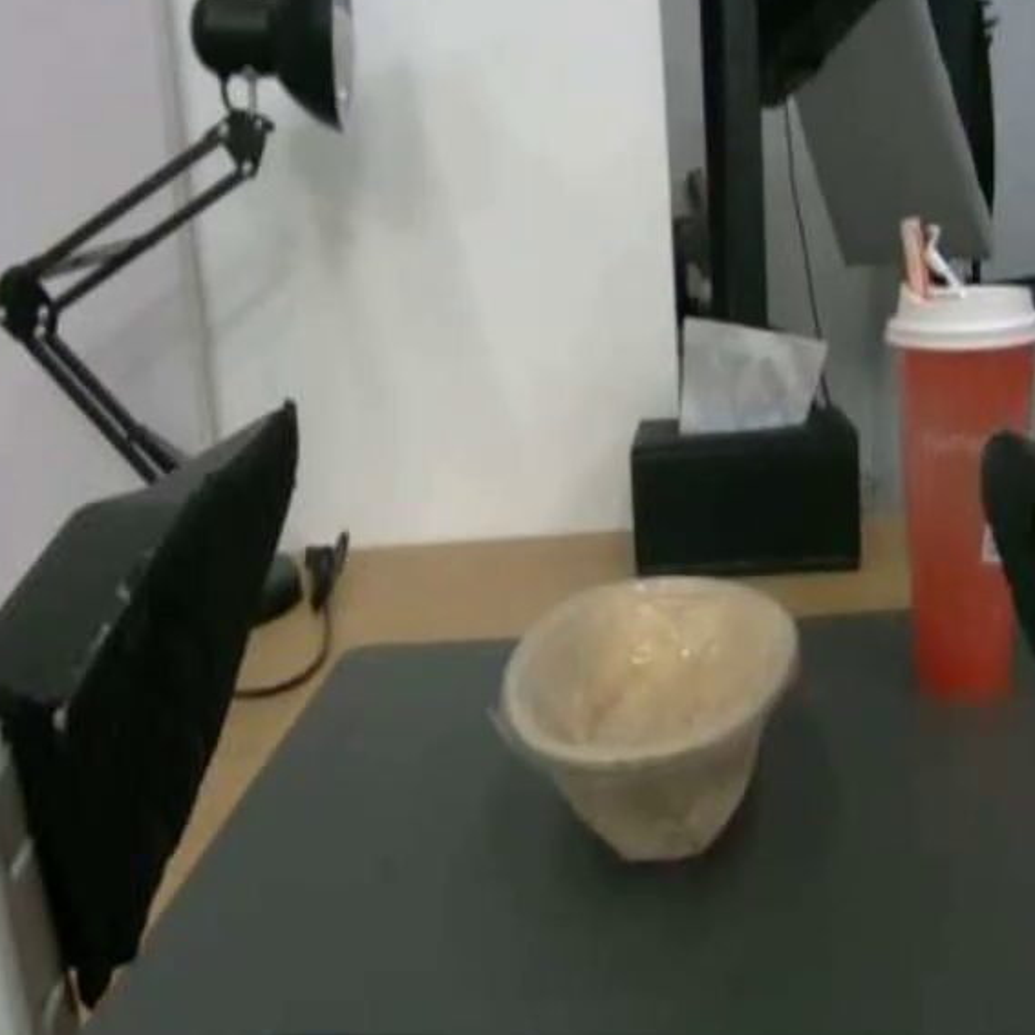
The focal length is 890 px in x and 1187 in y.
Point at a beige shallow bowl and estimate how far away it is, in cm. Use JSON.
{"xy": [639, 693], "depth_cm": 53.4}
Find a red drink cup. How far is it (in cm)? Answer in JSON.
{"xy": [968, 342], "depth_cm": 50.4}
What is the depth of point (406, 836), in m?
0.483
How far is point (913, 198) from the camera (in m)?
1.984
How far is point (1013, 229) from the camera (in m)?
2.730
